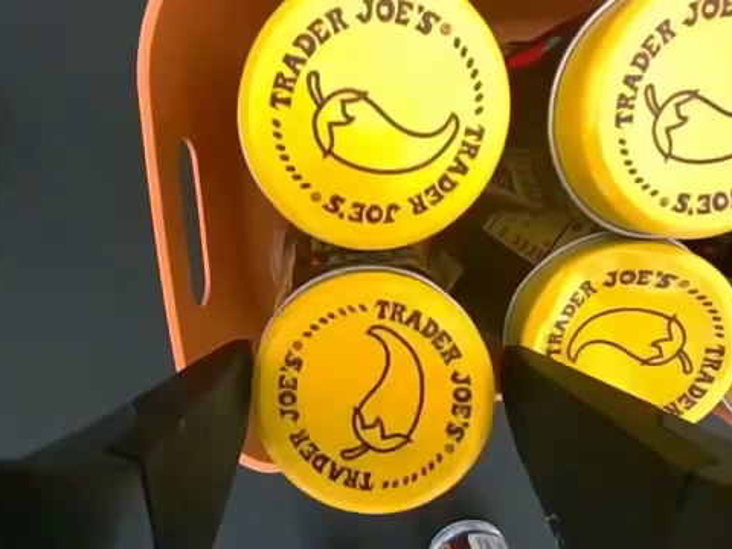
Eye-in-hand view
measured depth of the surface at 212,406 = 7.6 cm.
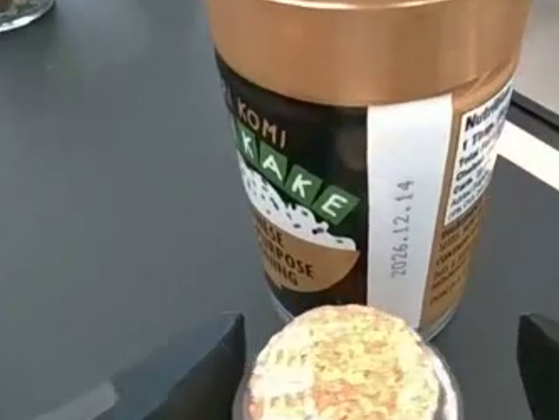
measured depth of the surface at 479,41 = 8.1 cm.
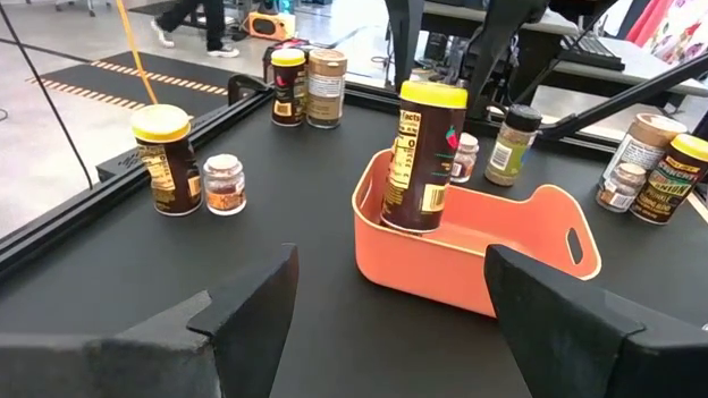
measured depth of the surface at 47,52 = 312.8 cm.
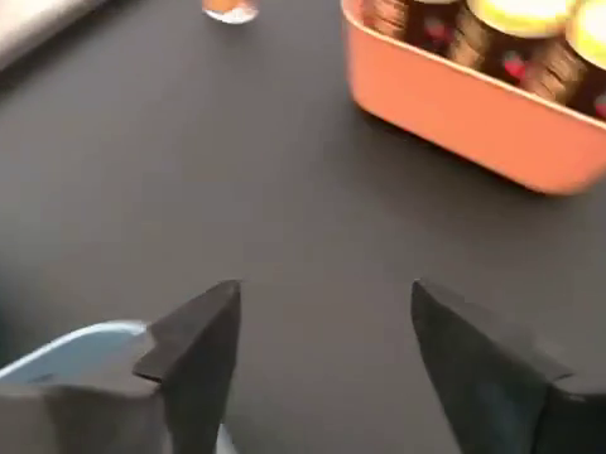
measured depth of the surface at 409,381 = 22.9 cm.
